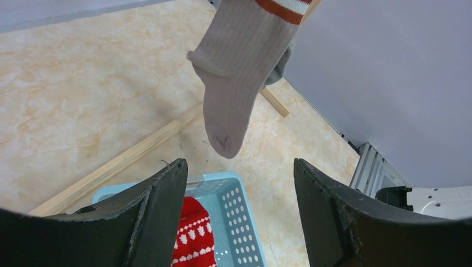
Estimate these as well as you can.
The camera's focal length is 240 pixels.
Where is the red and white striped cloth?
In the light blue basket
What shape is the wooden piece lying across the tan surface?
Long, straight and narrow
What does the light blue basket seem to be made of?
It seems to be made of plastic.
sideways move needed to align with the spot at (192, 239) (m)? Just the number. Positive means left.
+0.070
